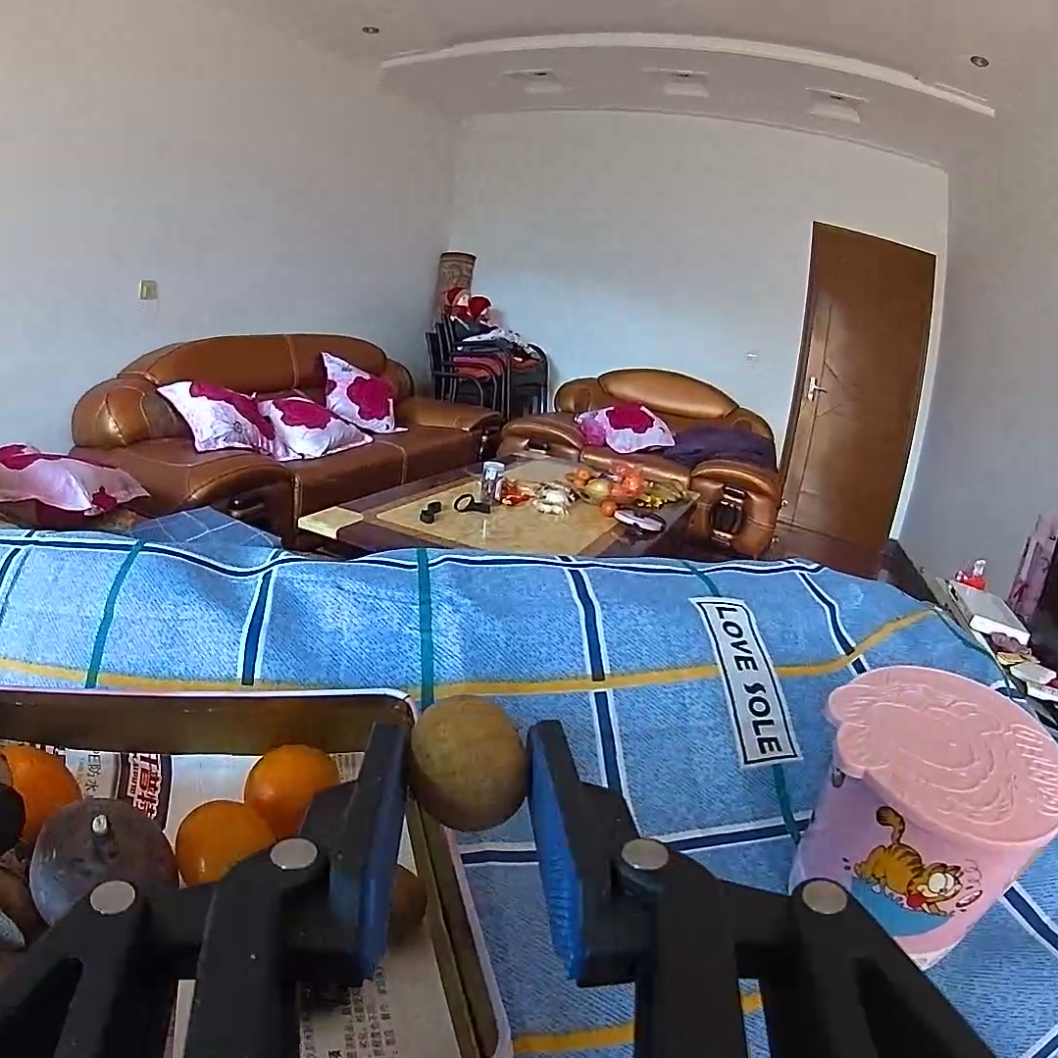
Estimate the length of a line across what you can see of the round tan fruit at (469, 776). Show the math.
Physical span ≈ 2.7 cm
Opposite edges: (469, 695), (469, 831)
Apparent span = 831 - 695 = 136 px
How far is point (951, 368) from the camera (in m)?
2.653
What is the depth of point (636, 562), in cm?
32.4
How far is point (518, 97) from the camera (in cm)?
324.5
